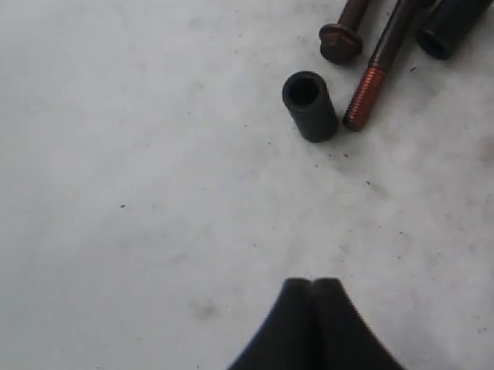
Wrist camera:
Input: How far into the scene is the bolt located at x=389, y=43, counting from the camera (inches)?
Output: 8.5
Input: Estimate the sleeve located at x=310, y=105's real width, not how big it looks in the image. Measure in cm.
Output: 1.7
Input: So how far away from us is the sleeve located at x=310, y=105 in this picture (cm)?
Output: 18.9
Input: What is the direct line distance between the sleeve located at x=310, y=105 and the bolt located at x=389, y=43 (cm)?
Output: 5.3
